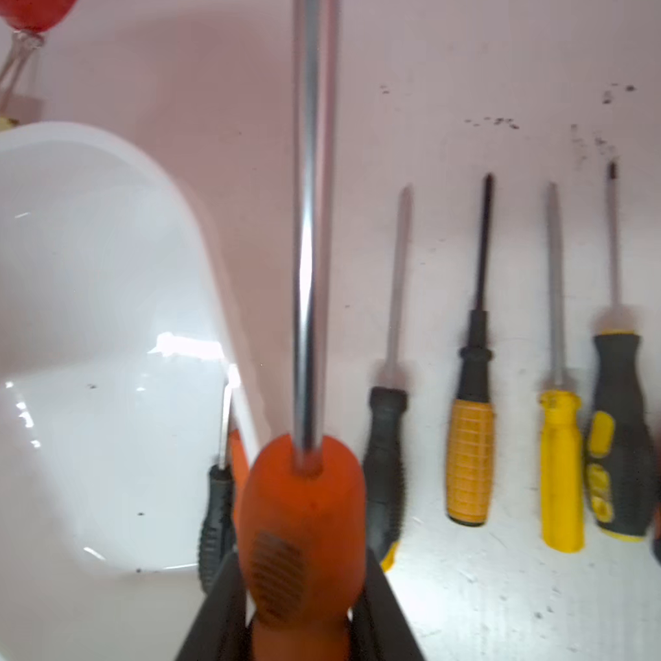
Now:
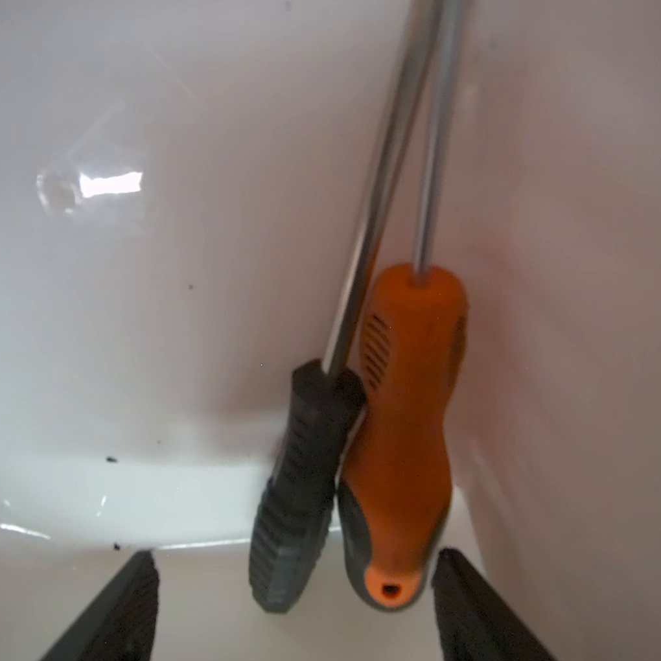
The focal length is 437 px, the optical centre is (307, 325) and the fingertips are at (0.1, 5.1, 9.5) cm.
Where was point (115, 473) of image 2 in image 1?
[142, 523]
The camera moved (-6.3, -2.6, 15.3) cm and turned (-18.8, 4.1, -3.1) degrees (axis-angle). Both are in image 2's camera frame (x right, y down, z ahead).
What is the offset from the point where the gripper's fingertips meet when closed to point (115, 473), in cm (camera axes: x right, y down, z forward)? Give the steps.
Match in image 1: (142, 523)
Lens distortion: small, but non-square pixels can throw off triangulation
Depth ~ 12.4 cm
Right of the camera ~ -5.5 cm
Down from the camera ~ 3.9 cm
Offset = (right, down, depth) - fingertips = (-5.5, 3.9, 12.4) - (0.1, 5.1, 9.5) = (-5.6, -1.2, 2.9) cm
Between the fingers? no
